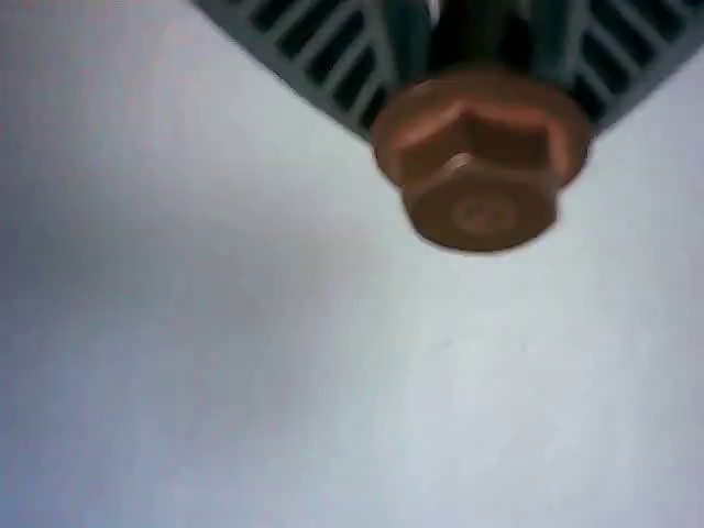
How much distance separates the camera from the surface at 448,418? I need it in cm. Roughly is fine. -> 28 centimetres
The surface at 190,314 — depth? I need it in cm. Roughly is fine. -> 29 centimetres
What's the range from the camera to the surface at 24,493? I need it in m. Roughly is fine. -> 0.29 metres
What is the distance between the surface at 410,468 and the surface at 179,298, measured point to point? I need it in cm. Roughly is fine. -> 16 centimetres
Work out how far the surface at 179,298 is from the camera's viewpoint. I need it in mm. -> 290 millimetres
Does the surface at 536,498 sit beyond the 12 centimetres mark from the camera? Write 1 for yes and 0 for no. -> 1
